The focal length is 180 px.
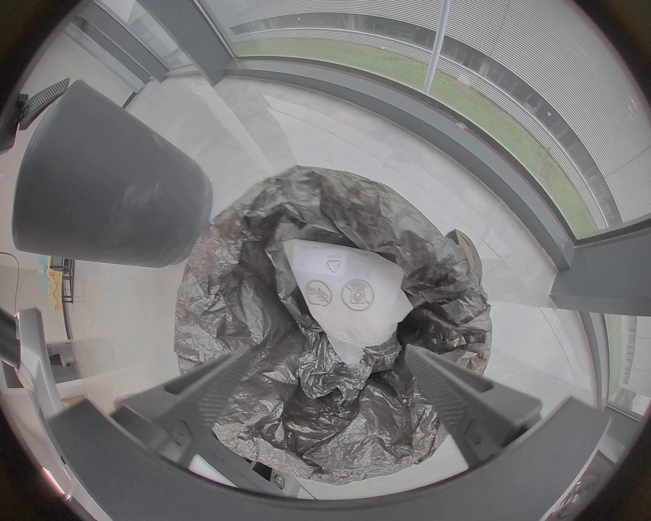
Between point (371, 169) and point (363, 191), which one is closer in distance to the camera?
point (363, 191)

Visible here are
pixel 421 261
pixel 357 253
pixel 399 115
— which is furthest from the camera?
pixel 399 115

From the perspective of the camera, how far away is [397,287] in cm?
12.7

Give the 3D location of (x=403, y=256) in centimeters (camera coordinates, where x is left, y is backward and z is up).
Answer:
(-5.0, -10.6, 0.3)

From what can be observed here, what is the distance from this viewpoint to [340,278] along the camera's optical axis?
5.28 inches

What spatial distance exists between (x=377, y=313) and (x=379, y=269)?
0.033m

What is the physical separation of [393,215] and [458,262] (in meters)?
0.048

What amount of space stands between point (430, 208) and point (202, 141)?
0.724 m

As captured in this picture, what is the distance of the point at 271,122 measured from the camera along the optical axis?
40.7 centimetres

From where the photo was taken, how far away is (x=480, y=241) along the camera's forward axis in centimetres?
29.2

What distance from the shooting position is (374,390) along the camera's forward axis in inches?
5.77

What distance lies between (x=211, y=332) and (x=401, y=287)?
0.507 ft

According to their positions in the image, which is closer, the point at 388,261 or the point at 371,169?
the point at 388,261

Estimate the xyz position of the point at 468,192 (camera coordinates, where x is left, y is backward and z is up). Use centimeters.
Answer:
(-31.4, -30.3, 15.0)

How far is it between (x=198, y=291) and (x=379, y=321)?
0.467ft

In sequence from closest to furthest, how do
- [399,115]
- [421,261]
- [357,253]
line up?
[421,261] < [357,253] < [399,115]

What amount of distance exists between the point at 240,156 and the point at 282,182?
43.3cm

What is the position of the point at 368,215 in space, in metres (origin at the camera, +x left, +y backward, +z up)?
(-0.026, -0.102, 0.027)

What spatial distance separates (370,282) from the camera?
0.423 feet

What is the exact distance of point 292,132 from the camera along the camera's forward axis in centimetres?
39.0

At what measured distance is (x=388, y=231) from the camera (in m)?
0.100

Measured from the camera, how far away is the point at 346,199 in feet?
0.339

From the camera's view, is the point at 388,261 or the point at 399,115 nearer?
the point at 388,261
